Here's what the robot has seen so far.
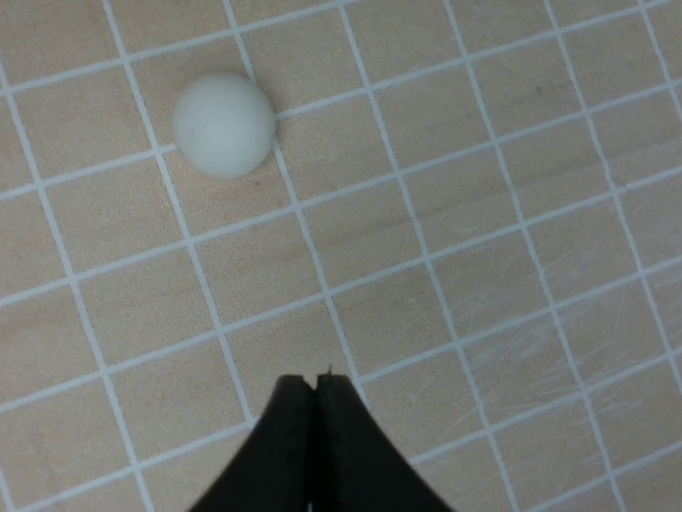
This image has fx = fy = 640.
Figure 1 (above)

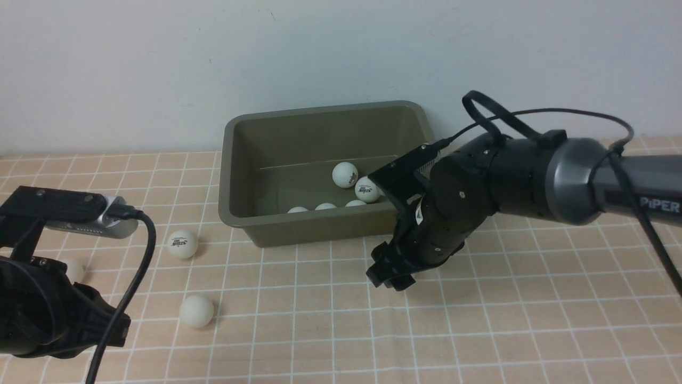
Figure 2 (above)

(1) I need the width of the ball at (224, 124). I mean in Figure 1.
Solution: 3.9 cm
